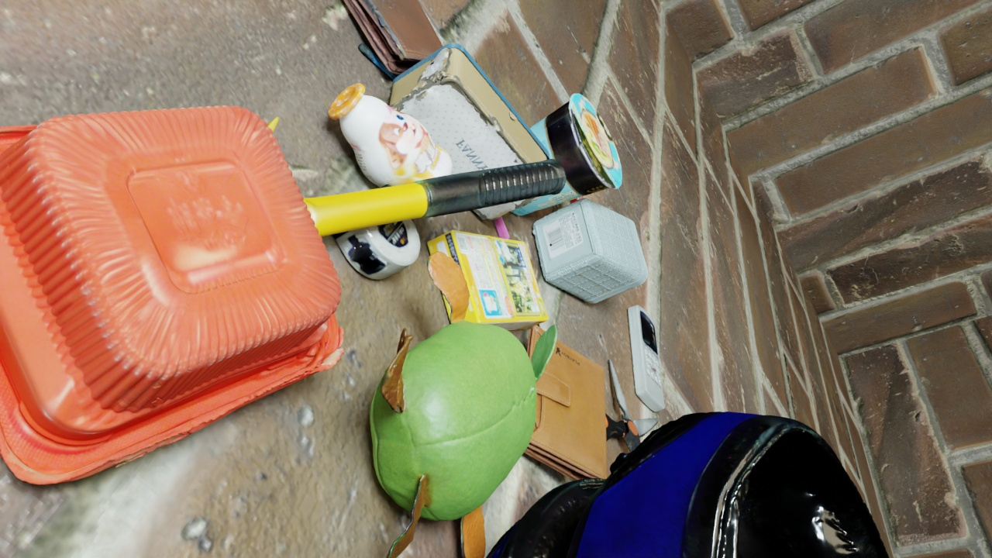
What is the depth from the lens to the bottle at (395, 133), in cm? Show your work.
Opposite edges: (349, 85), (433, 178)
Physical size across the view ≈ 10.1 cm
Size in pixels = √((433 - 349)² + (178 - 85)²) = 125 px
Focal length ≈ 710 px
Depth = focal length · physical size / size in pixels = 710 · 10.1 / 125 = 57.4 cm
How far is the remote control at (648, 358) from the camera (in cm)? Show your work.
Opposite edges: (640, 306), (650, 410)
Physical size across the view ≈ 14.4 cm
Size in pixels = √((650 - 640)² + (410 - 306)²) = 104 px
Depth = focal length · physical size / size in pixels = 710 · 14.4 / 104 = 98.3 cm
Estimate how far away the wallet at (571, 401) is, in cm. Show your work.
Opposite edges: (584, 356), (563, 475)
Physical size across the view ≈ 11.5 cm
Size in pixels = √((584 - 563)² + (475 - 356)²) = 121 px
Depth = focal length · physical size / size in pixels = 710 · 11.5 / 121 = 67.5 cm
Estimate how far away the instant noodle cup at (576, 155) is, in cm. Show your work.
Opposite edges: (512, 212), (623, 180)
Physical size across the view ≈ 12.8 cm
Size in pixels = √((623 - 512)² + (212 - 180)²) = 116 px
Depth = focal length · physical size / size in pixels = 710 · 12.8 / 116 = 78.3 cm
